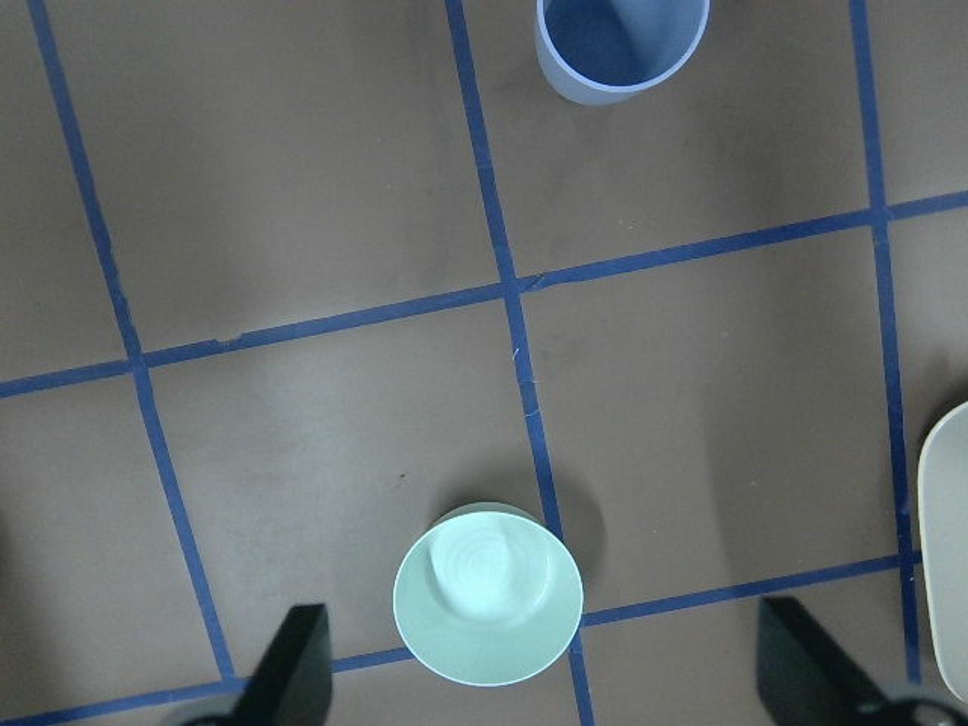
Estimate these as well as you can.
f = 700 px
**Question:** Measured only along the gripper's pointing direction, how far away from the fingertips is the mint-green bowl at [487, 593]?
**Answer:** approximately 0.308 m

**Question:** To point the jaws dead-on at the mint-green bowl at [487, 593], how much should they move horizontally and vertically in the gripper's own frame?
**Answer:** 0.012 m left, then 0.135 m down

